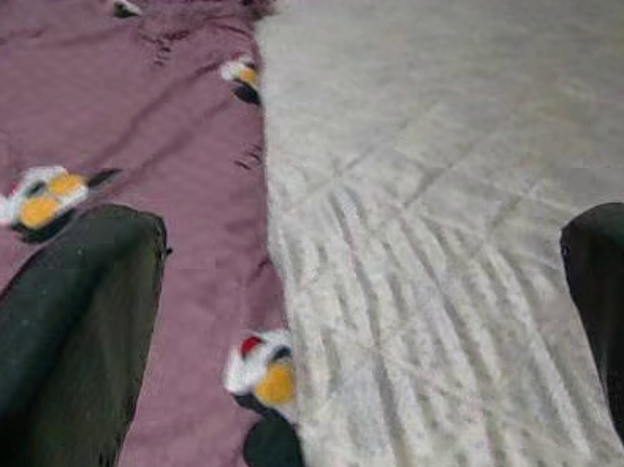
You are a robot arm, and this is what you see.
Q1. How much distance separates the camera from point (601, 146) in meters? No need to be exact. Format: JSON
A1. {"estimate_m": 0.78}

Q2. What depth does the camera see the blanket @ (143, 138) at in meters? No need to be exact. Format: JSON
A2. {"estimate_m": 0.75}

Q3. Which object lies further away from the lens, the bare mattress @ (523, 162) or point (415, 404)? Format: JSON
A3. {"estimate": "bare mattress @ (523, 162)"}

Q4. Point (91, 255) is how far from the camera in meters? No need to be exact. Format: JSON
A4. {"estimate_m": 0.08}

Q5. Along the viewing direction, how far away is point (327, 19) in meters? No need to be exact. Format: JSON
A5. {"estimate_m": 1.09}

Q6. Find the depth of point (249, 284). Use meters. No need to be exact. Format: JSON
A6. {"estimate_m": 0.57}

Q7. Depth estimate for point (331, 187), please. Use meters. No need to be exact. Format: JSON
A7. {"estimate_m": 0.72}

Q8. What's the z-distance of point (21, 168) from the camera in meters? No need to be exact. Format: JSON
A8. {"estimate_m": 0.71}

